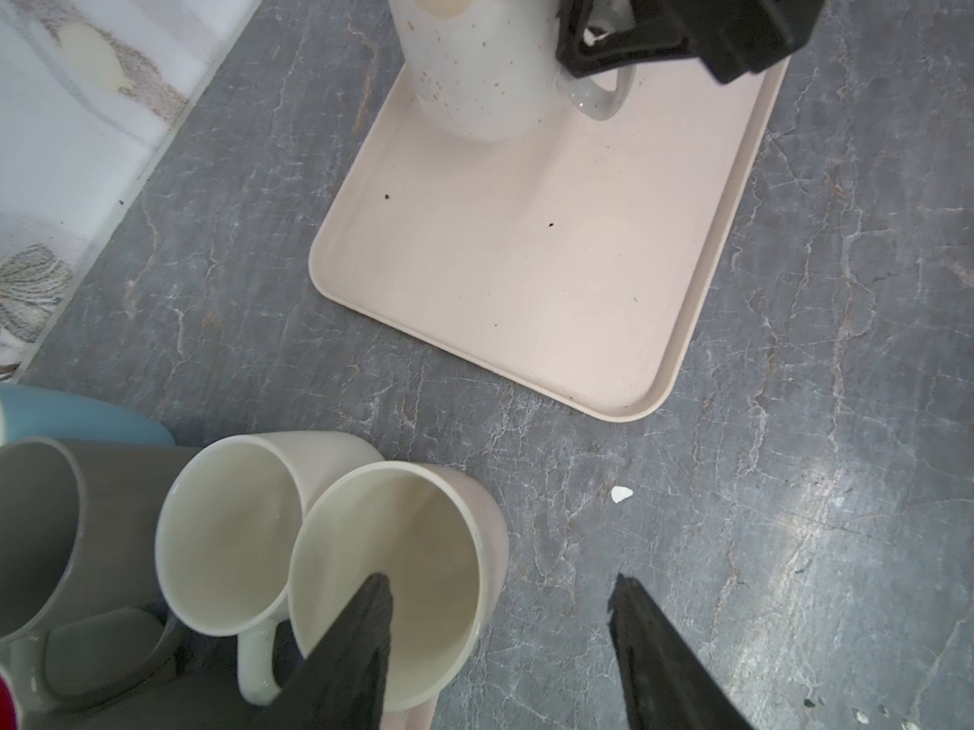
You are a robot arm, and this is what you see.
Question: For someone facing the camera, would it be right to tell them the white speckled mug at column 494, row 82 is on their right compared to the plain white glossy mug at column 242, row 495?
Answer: no

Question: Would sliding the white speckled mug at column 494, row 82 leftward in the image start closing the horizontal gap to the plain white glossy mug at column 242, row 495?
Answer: yes

